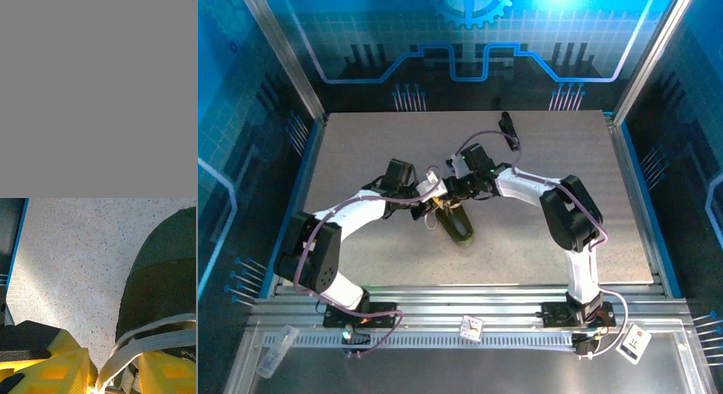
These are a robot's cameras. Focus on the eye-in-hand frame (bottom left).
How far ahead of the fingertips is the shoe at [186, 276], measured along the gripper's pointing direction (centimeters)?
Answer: 3.1 cm
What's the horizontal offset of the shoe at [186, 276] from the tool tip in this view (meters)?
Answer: 0.047 m to the right
